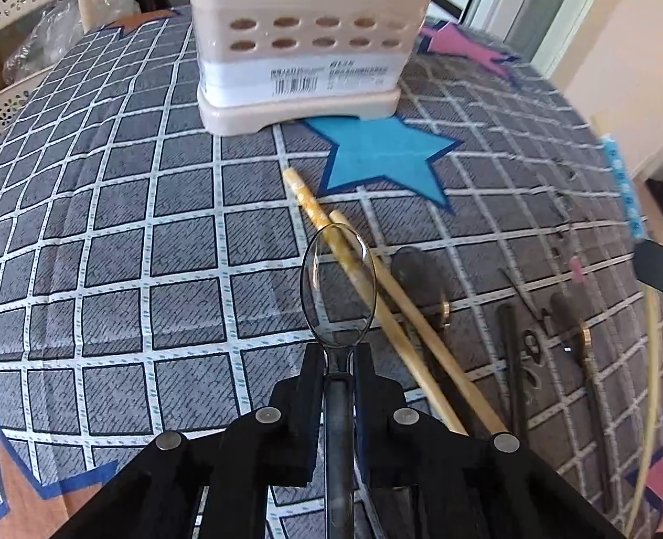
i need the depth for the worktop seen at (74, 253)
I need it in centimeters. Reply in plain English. The distance between the lens and the worktop seen at (74, 253) is 14.8 cm.
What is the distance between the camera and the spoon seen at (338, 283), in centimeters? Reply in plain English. Seen from the camera, the spoon seen at (338, 283) lies at a depth of 15.9 cm.
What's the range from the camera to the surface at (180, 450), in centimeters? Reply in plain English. The surface at (180, 450) sits 6.5 cm from the camera.
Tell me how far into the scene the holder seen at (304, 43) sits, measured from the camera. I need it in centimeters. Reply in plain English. The z-distance from the camera to the holder seen at (304, 43) is 16.1 cm.
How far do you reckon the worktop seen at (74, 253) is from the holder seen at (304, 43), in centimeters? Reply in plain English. The vector from the worktop seen at (74, 253) to the holder seen at (304, 43) has a length of 18.7 cm.
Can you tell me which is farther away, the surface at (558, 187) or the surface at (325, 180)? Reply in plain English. Ranking the surface at (558, 187) and the surface at (325, 180) by depth, the farther comes out as the surface at (558, 187).
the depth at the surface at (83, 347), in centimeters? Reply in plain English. The z-distance from the camera to the surface at (83, 347) is 12.7 cm.
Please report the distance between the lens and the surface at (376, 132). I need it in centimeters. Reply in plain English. The distance between the lens and the surface at (376, 132) is 22.8 cm.
